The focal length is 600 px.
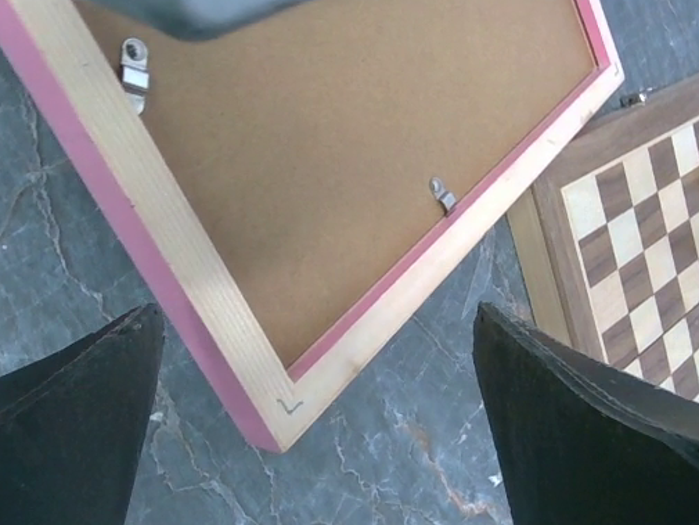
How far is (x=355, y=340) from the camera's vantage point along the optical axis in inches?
8.10

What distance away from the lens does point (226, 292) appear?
0.572 feet

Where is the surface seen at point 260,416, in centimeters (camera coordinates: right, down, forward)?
(-2.7, 4.6, 17.8)

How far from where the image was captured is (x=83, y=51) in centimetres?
14.9

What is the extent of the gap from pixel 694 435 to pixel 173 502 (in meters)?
0.218

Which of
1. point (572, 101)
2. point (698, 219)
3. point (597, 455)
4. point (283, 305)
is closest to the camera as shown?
point (597, 455)

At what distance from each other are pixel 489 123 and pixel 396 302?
4.59 inches

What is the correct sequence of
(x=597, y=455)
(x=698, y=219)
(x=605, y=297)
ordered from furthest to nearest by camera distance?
(x=698, y=219)
(x=605, y=297)
(x=597, y=455)

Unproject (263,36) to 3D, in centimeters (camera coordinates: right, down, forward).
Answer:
(-3.0, -7.8, 20.4)

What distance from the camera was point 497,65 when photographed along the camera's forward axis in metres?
0.298

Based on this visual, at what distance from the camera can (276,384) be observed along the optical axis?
0.599 feet

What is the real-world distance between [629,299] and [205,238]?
0.297 metres

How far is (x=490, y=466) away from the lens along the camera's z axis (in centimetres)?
34.6

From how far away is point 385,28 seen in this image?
246mm

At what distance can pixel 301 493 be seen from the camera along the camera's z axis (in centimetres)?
27.5

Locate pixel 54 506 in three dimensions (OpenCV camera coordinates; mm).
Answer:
(-45, 37, 89)

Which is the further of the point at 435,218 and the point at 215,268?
the point at 435,218

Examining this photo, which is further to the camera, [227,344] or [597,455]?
[227,344]

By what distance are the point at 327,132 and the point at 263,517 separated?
0.169 metres

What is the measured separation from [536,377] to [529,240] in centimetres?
24.8

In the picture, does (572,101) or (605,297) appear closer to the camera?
(572,101)

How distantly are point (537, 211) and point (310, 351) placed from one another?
0.607 ft

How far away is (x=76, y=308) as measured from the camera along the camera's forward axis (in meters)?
0.219
